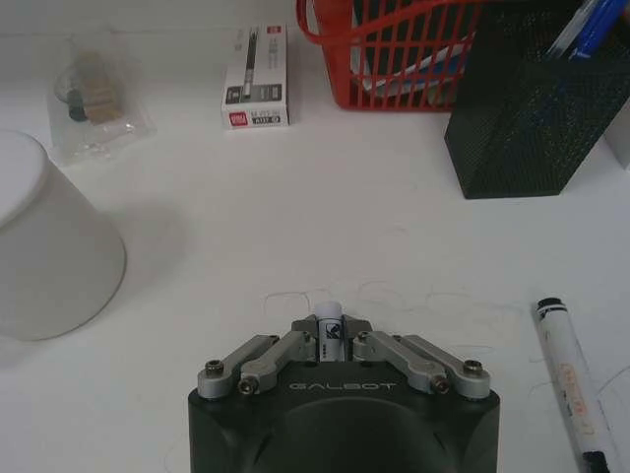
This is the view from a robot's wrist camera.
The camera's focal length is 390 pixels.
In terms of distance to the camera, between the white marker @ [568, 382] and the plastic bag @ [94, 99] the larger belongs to the plastic bag.
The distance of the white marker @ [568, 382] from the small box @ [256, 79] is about 328 mm.
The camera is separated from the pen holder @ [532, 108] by 223 mm.
